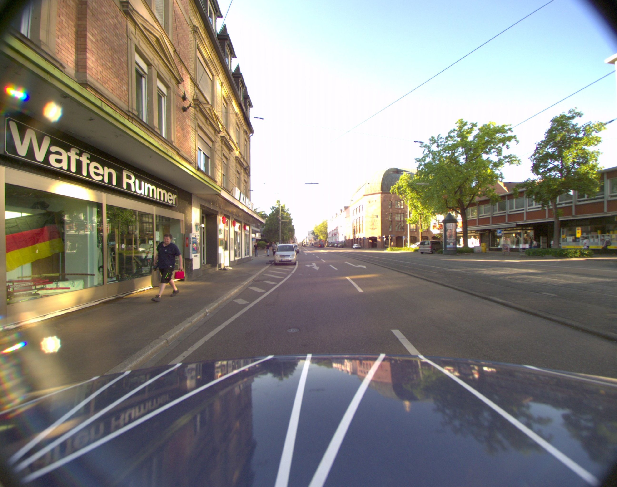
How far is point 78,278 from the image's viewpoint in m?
4.95

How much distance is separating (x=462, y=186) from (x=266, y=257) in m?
27.0

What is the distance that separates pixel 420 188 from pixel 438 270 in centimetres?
2550

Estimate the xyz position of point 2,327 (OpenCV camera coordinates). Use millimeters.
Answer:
(-4739, 1252, 3340)

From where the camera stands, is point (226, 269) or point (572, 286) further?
point (226, 269)

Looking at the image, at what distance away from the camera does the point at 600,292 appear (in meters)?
6.18

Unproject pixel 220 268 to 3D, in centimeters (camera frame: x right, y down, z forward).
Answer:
(-529, 134, 1284)

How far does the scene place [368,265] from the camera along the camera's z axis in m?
15.2

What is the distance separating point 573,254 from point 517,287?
1974 cm

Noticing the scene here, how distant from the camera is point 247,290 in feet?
26.7

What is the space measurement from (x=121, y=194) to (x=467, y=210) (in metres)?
43.5

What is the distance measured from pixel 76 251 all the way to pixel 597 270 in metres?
23.1

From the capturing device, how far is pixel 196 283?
9.07 meters

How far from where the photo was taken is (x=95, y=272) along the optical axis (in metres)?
5.38

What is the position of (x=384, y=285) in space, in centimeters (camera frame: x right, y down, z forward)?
(277, 149, 806)

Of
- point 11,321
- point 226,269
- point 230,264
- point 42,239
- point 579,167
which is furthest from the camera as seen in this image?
point 579,167

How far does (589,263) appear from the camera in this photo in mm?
15977

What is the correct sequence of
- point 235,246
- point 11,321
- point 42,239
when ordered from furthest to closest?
point 235,246 > point 42,239 > point 11,321

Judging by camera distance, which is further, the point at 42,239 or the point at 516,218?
the point at 516,218

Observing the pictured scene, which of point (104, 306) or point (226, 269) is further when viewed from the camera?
point (226, 269)

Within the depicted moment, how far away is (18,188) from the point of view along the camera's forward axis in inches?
140

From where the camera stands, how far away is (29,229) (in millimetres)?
4411

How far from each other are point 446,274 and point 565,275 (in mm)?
4891
